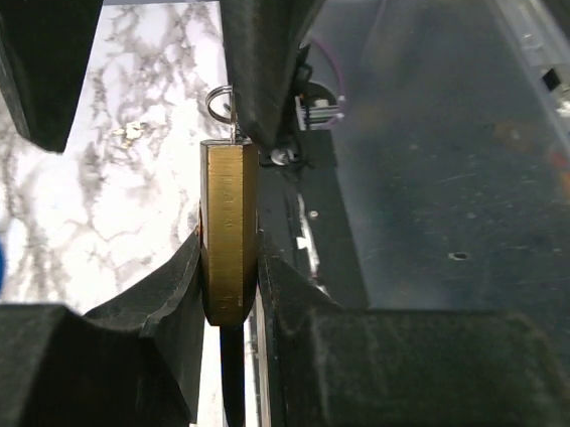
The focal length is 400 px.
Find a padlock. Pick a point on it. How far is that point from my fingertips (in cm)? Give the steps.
Where the fingertips would meet: at (233, 240), depth: about 14.9 cm
Padlock: at (228, 227), depth: about 9.5 cm
Forward = object depth - fingertip depth = 9.5 - 14.9 = -5.4 cm
Right of the fingertips: about 0.1 cm
Down from the fingertips: about -1.0 cm
Distance = sqrt(forward^2 + right^2 + down^2) = sqrt((-5.4)^2 + 0.1^2 + (-1.0)^2) = 5.5 cm
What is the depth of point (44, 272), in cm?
49.0
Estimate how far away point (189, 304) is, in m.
0.080
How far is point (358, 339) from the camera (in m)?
0.032
